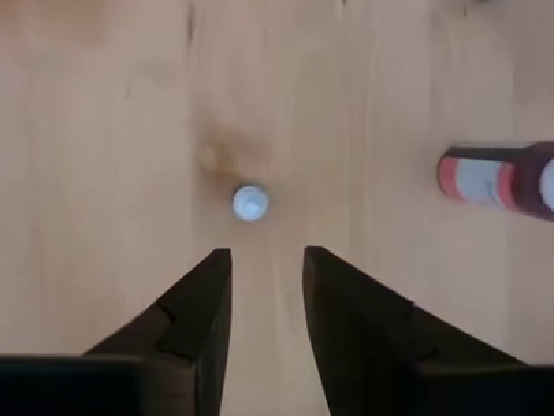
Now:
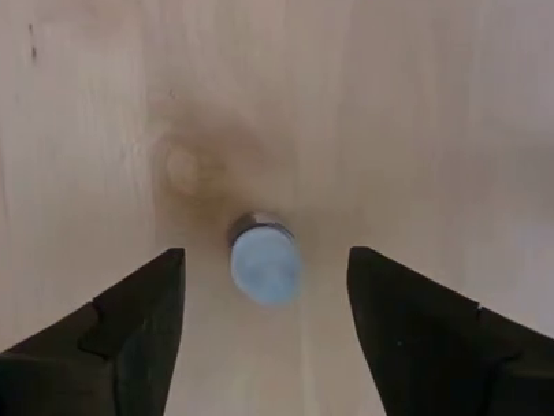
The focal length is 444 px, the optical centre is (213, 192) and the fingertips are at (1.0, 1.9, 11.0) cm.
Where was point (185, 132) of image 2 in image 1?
[210, 137]
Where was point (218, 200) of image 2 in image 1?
[227, 175]
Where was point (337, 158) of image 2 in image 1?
[292, 150]
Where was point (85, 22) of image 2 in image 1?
[157, 78]
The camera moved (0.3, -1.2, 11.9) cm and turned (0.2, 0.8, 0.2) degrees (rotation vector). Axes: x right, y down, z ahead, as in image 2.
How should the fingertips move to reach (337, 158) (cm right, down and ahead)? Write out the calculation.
In image 1: (292, 150)
Lens distortion: small
Corrected for the turn = (292, 150) rotated by (-0.2, -0.8, -0.2) degrees = (285, 151)
Disparity in x = 285 - 337 = -52 px
Pixels from centre = 285 - 213 = 72 px
Depth = (focal length × move right - pixels from centre × move ahead) / disparity = (444 × 0.3 - 72 × 11.9) / (-52) = (133.2 - 856.8) / (-52) = -723.6 / (-52) = 13.9 cm
Right of the camera = (x - centre x) × depth / focal length = (337 - 213) × 13.9 / 444 = 3.9 cm
Down from the camera = (y - centre y) × depth / focal length = (158 - 192) × 13.9 / 444 = -1.1 cm
Offset = (right, down, depth) - fingertips = (3.9, -1.1, 13.9) - (1.0, 1.9, 11.0) = (2.9, -3.0, 2.9) cm
Between the fingers? no
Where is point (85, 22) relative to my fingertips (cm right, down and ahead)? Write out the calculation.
In image 1: (157, 78)
Lens distortion: small
Corrected for the turn = (157, 78) rotated by (-0.2, -0.8, -0.2) degrees = (150, 80)
Disparity in x = 150 - 85 = 65 px
Pixels from centre = 150 - 213 = -63 px
Depth = (focal length × move right - pixels from centre × move ahead) / disparity = (444 × 0.3 - (-63) × 11.9) / 65 = (133.2 - (-749.7)) / 65 = 882.9 / 65 = 13.6 cm
Right of the camera = (x - centre x) × depth / focal length = (85 - 213) × 13.6 / 444 = -3.9 cm
Down from the camera = (y - centre y) × depth / focal length = (22 - 192) × 13.6 / 444 = -5.2 cm
Offset = (right, down, depth) - fingertips = (-3.9, -5.2, 13.6) - (1.0, 1.9, 11.0) = (-4.9, -7.1, 2.6) cm
Between the fingers? no
